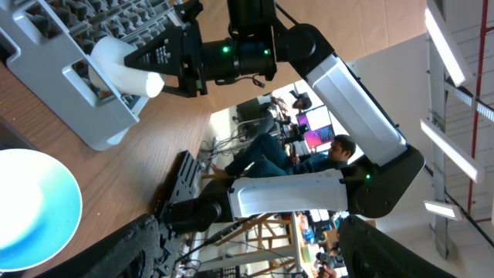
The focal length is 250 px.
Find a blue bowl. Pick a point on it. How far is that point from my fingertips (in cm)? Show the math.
Where the fingertips would meet: pixel (246, 228), depth ≈ 9.5 cm
Blue bowl: pixel (40, 192), depth ≈ 30.0 cm
Ahead = object depth − fingertip depth = 30.0 − 9.5 = 20.5 cm
Right of the fingertips ≈ -25.1 cm
Down from the fingertips ≈ 3.1 cm
Distance = √(ahead² + right² + down²) = √(20.5² + (-25.1)² + 3.1²) = 32.6 cm
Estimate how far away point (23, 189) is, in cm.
28.7
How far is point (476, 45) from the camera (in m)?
2.593
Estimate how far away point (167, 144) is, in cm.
61.3
